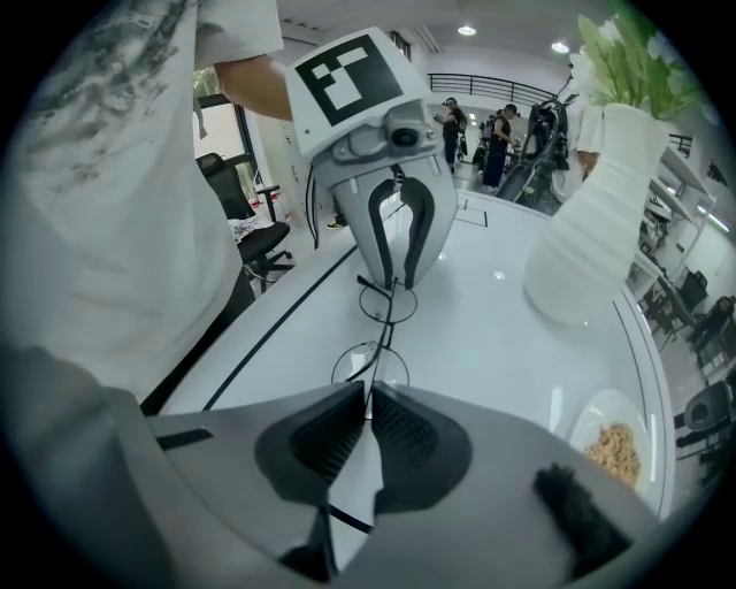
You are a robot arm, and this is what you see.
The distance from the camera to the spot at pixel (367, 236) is 14 cm.
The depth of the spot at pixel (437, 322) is 15 cm.
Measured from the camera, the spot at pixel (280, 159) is 148 cm away.
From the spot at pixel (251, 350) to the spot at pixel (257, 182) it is 249 cm.
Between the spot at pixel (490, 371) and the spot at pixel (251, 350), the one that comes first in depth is the spot at pixel (490, 371).
